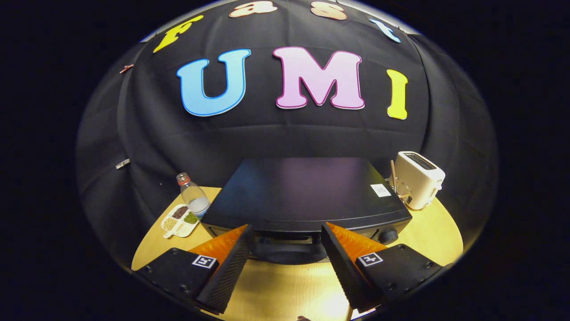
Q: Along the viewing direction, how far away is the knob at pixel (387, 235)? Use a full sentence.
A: The knob at pixel (387, 235) sits 0.165 metres from the camera.
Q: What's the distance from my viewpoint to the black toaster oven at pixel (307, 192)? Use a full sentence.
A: The range from the camera to the black toaster oven at pixel (307, 192) is 0.231 metres.
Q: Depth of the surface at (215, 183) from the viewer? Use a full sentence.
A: The range from the camera to the surface at (215, 183) is 0.638 metres.
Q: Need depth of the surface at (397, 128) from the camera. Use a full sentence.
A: In this image, the depth of the surface at (397, 128) is roughly 0.559 metres.
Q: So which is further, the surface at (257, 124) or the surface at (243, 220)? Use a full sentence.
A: In this photo, of the surface at (257, 124) and the surface at (243, 220), the more distant one is the surface at (257, 124).
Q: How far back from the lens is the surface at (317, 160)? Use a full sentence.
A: From the lens, the surface at (317, 160) is about 0.333 metres away.
